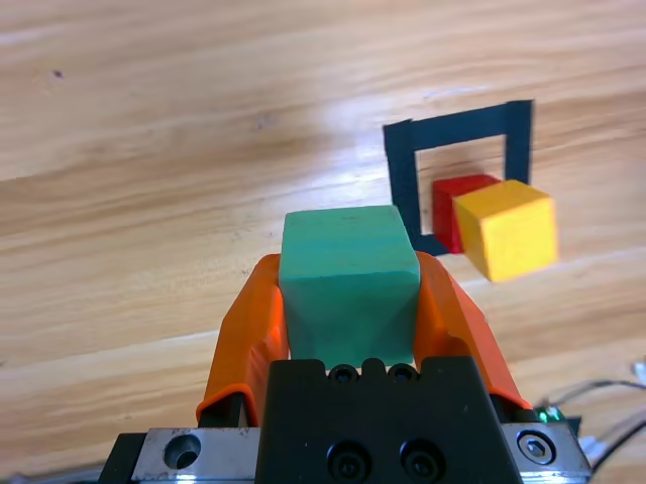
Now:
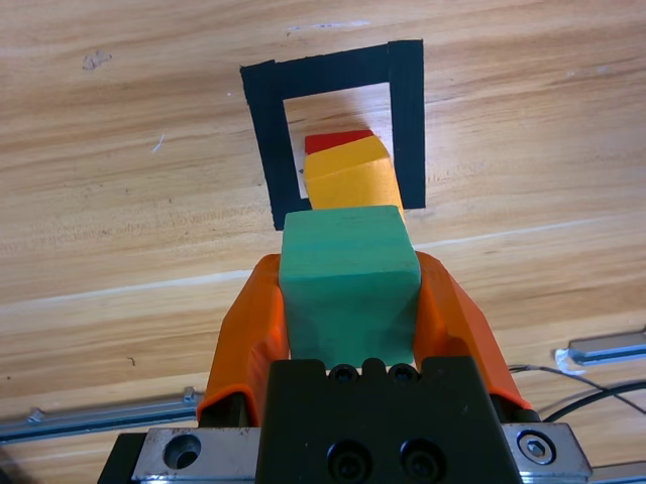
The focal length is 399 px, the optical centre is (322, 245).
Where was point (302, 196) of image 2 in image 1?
[423, 232]
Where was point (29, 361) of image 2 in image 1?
[151, 399]
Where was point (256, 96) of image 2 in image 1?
[394, 149]
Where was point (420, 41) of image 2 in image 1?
[531, 101]
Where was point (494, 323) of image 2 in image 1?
[579, 340]
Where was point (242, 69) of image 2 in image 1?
[384, 126]
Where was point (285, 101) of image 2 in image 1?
[416, 152]
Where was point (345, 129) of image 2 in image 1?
[465, 174]
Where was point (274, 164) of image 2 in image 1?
[402, 206]
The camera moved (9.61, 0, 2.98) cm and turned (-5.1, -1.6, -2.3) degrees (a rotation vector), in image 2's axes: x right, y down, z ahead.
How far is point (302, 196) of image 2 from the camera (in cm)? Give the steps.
Same point in image 1: (423, 232)
Lens distortion: small
With the camera's turn undone = (423, 232) rotated by (5.1, 1.6, 2.3) degrees = (437, 200)
Disparity in x = 437 - 302 = 135 px
Pixels from centre = 437 - 322 = 115 px
Depth = (focal length · move right - pixels from centre · move ahead) / disparity = (399 · 9.61 - 115 · 2.98) / 135 = (3834.39 - 342.7) / 135 = 3491.69 / 135 = 25.9 cm
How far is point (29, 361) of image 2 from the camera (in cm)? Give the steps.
Same point in image 1: (151, 399)
Lens distortion: small
With the camera's turn undone = (151, 399) rotated by (5.1, 1.6, 2.3) degrees = (164, 352)
Disparity in x = 164 - 29 = 135 px
Pixels from centre = 164 - 322 = -158 px
Depth = (focal length · move right - pixels from centre · move ahead) / disparity = (399 · 9.61 - (-158) · 2.98) / 135 = (3834.39 - (-470.84)) / 135 = 4305.23 / 135 = 31.9 cm
